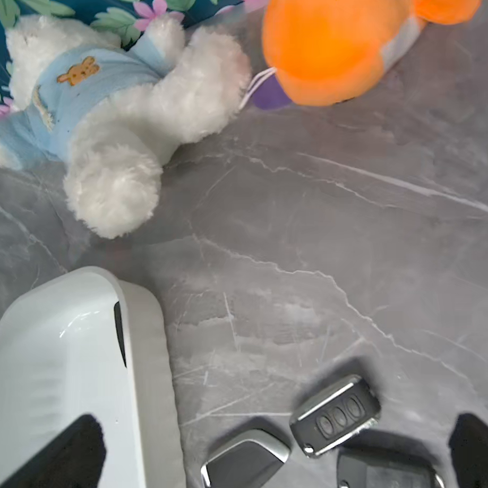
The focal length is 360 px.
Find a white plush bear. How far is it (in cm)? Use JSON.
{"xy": [110, 107], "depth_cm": 32.2}
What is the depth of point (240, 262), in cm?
32.8
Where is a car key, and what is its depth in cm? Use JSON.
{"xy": [341, 410], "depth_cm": 26.0}
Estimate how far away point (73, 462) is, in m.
0.090
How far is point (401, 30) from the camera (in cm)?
25.3
